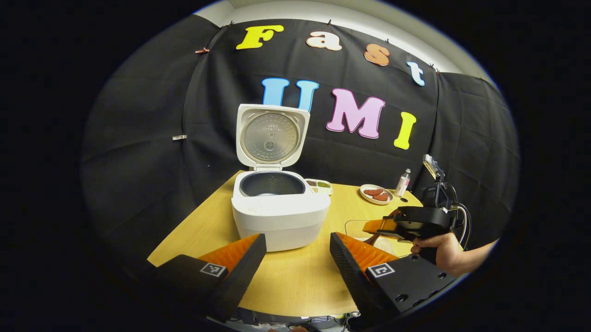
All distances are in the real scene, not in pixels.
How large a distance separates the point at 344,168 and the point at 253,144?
58.8 cm

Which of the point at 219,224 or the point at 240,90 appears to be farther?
the point at 240,90

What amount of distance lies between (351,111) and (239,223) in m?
0.83

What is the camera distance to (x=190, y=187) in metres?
0.85

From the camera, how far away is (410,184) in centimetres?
88.9

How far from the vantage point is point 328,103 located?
2.473 feet

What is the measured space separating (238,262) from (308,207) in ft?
0.71

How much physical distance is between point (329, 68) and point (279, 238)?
979mm

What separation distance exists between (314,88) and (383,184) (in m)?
0.82

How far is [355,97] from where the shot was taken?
2.384 feet

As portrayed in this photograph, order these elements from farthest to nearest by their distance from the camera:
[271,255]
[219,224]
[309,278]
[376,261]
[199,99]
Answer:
[199,99] > [219,224] > [271,255] > [309,278] > [376,261]

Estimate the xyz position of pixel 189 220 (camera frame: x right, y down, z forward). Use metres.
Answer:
(-0.354, 0.193, 0.374)

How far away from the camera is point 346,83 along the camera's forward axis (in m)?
0.70

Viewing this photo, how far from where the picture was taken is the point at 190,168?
81.2cm

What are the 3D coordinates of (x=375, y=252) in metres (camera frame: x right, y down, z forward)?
(0.065, 0.077, 0.089)

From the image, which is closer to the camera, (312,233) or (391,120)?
(312,233)

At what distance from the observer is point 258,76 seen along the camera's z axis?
70.3cm

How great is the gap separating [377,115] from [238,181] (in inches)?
33.50

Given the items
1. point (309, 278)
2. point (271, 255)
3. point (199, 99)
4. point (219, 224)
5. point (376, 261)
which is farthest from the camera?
point (199, 99)

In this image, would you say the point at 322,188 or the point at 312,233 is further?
the point at 322,188

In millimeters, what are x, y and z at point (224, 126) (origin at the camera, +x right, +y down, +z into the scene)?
(-436, -299, 797)

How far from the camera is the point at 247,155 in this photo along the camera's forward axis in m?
0.50

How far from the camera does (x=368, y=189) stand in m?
0.81
